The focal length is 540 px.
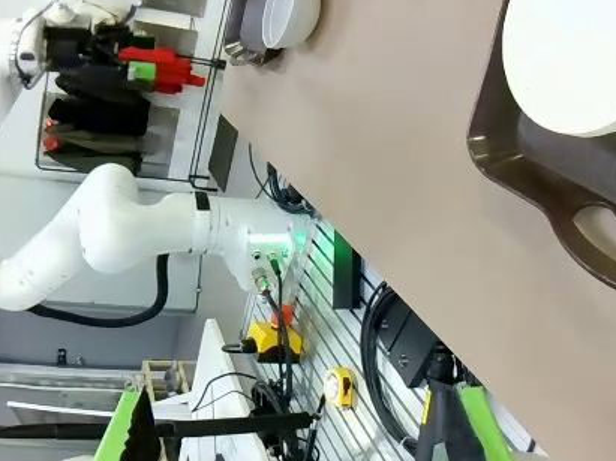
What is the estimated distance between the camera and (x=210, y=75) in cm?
439.7

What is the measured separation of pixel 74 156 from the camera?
413.7 centimetres

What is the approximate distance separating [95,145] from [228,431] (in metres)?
3.876

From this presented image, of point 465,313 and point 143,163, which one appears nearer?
point 465,313

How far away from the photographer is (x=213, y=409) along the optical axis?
1176 mm

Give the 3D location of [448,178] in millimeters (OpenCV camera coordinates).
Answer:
(110, -40, 412)

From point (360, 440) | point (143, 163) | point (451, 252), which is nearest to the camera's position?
point (451, 252)

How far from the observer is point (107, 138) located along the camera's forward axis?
4.171 m

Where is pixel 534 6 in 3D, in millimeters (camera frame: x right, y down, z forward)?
(122, -121, 260)

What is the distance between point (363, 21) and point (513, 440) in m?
0.467

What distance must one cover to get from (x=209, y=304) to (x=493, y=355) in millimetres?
4002

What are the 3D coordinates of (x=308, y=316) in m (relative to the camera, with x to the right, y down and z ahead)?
(0.000, 0.152, 0.954)

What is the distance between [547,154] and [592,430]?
16.9 cm

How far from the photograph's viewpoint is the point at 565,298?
0.298 m

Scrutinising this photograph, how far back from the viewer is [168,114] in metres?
4.395

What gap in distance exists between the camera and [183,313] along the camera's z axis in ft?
15.658

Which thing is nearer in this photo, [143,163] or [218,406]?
[218,406]

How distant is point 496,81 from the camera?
1.109 feet

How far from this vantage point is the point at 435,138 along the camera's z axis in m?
0.433

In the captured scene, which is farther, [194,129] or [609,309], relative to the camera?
[194,129]

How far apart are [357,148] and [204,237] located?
503mm

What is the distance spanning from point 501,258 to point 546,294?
0.048 m

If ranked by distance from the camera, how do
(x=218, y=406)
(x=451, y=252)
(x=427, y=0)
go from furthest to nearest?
(x=218, y=406) > (x=427, y=0) > (x=451, y=252)
